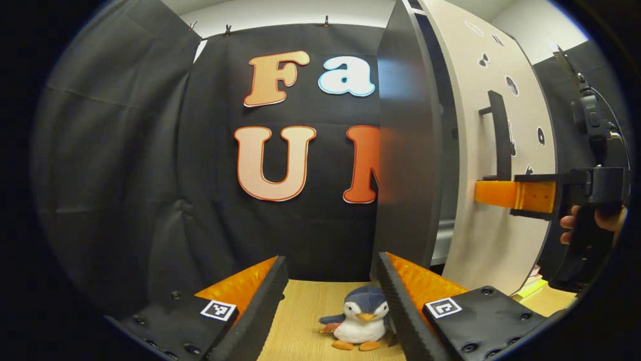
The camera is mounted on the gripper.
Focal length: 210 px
Q: distance between the cabinet located at (405, 125) and pixel (231, 186)?
1: 33 centimeters
2: 66 centimeters
3: 17 centimeters
2

Could you estimate how far pixel (427, 138) is from the camera?
1: 5 centimeters
2: 9 centimeters
3: 27 centimeters
4: 16 centimeters
3

Say the depth of the cabinet located at (405, 125).
1: 80 centimeters
2: 176 centimeters
3: 37 centimeters
4: 385 centimeters
3

Is pixel (271, 129) at less than 50 centimeters from the camera?
1: No
2: Yes
1

Compute the depth of pixel (376, 195) in camera coordinates.
1: 67 centimeters
2: 112 centimeters
3: 40 centimeters
1

what depth is pixel (436, 193) at
1: 17 centimeters
2: 8 centimeters
3: 25 centimeters
4: 11 centimeters
3

